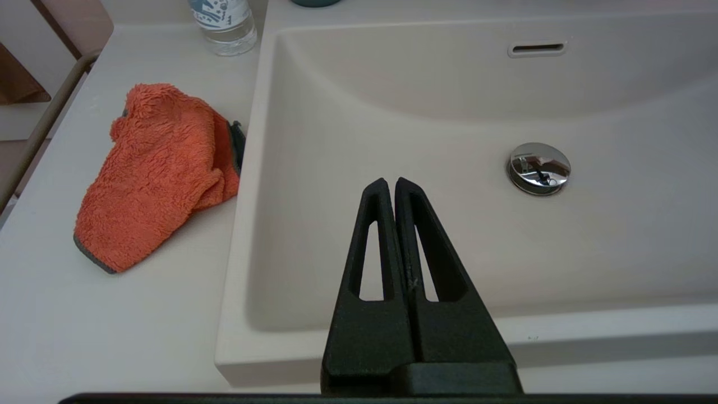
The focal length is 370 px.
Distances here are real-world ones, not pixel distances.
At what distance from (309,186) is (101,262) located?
0.601 ft

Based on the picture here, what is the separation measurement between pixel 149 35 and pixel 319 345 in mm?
489

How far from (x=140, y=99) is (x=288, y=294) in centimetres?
19.7

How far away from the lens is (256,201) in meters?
0.267

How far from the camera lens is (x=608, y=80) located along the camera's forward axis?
444mm

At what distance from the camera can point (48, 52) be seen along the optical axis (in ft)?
1.720

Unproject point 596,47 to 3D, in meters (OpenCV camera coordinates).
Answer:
(0.275, -0.186, 0.424)

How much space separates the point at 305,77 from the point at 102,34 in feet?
1.106

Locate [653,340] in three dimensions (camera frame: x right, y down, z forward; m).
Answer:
(0.166, 0.075, 0.206)

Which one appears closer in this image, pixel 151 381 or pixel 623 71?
pixel 151 381

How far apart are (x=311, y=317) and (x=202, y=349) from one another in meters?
0.081

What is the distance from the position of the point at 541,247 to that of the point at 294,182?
24.9cm

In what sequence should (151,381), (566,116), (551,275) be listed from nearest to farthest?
(151,381) → (551,275) → (566,116)

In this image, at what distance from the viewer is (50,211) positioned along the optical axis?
13.45 inches

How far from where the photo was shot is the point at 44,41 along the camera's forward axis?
0.511m

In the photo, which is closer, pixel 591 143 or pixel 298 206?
pixel 298 206

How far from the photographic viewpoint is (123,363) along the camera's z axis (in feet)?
0.863

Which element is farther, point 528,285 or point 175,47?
point 175,47

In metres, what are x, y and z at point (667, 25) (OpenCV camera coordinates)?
(0.343, -0.203, 0.407)

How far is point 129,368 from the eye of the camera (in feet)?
0.856

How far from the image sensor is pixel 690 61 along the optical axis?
427 millimetres

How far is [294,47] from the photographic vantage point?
0.402 m

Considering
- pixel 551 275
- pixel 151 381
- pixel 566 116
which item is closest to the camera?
pixel 151 381
